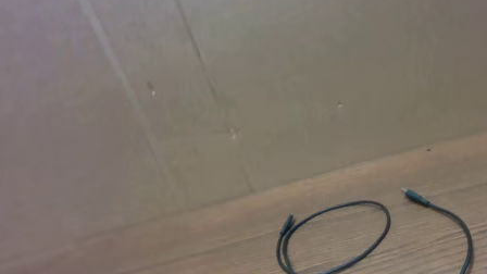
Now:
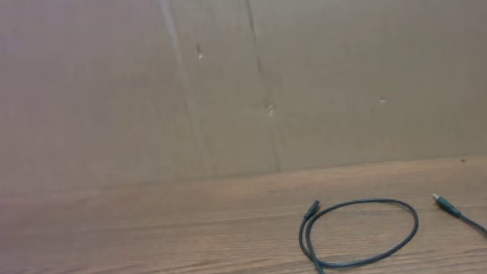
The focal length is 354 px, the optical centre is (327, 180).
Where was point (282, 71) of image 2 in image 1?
[236, 94]
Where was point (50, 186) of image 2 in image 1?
[25, 248]
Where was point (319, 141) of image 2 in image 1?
[286, 156]
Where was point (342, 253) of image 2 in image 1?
[320, 263]
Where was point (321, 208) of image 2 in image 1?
[295, 221]
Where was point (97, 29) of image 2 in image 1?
[44, 84]
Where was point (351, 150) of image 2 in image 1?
[319, 159]
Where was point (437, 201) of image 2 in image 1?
[406, 194]
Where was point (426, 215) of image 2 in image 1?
[398, 210]
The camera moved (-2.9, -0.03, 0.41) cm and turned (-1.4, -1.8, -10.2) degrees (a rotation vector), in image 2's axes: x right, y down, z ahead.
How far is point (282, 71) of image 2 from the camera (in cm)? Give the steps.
Same point in image 1: (236, 94)
Lens distortion: small
Without the rotation = (236, 94) rotated by (1.4, 1.8, 10.2) degrees = (265, 72)
Disparity in x = 265 - 282 = -17 px
Pixels from centre = 265 - 327 = -62 px
Depth = (focal length * move right - pixels from centre * move ahead) / disparity = (354 * (-2.9) - (-62) * 0.41) / (-17) = (-1026.6 - (-25.42)) / (-17) = -1001.18 / (-17) = 58.9 cm
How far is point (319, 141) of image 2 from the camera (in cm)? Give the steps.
Same point in image 1: (286, 156)
Lens distortion: small
Without the rotation = (286, 156) rotated by (1.4, 1.8, 10.2) degrees = (303, 142)
Disparity in x = 303 - 319 = -16 px
Pixels from centre = 303 - 327 = -24 px
Depth = (focal length * move right - pixels from centre * move ahead) / disparity = (354 * (-2.9) - (-24) * 0.41) / (-16) = (-1026.6 - (-9.84)) / (-16) = -1016.76 / (-16) = 63.5 cm
